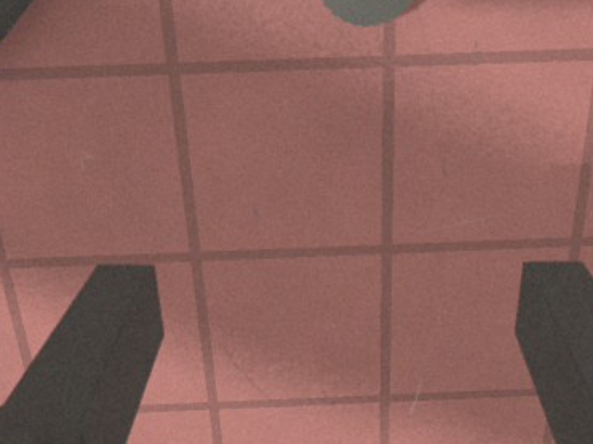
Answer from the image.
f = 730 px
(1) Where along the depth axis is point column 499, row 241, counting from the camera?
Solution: about 20.1 cm
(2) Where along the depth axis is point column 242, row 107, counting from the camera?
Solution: about 18.3 cm
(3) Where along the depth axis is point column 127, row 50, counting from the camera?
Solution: about 17.7 cm
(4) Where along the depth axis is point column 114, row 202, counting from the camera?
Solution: about 19.5 cm
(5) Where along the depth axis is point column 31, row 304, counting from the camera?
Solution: about 21.0 cm
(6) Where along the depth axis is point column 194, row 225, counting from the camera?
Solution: about 19.9 cm
